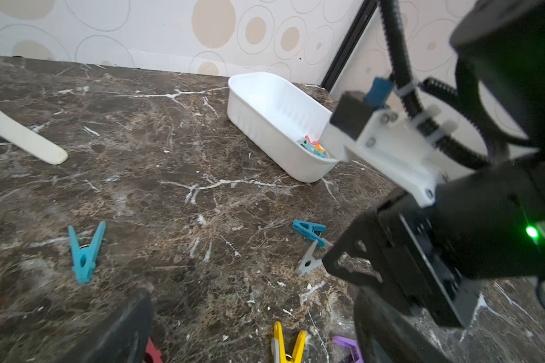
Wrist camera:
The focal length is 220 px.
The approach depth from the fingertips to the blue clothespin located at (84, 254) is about 8.9cm.
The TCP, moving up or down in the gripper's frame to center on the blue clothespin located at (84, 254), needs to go 6.6cm down.
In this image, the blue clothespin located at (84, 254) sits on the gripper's left.
